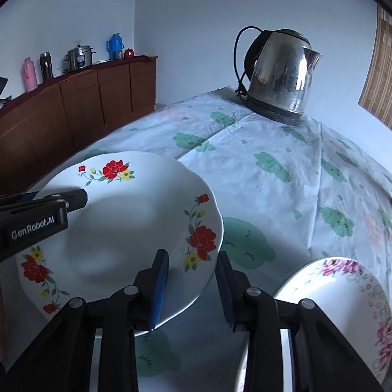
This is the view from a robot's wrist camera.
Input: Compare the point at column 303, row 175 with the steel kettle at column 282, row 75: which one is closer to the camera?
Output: The point at column 303, row 175
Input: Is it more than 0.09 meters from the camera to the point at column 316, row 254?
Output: Yes
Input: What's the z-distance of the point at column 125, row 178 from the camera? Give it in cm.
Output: 17 centimeters
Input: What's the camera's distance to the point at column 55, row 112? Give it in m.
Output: 1.12 meters
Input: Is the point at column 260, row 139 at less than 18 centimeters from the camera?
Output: No
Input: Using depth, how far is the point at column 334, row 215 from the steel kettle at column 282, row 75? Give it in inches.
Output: 13 inches
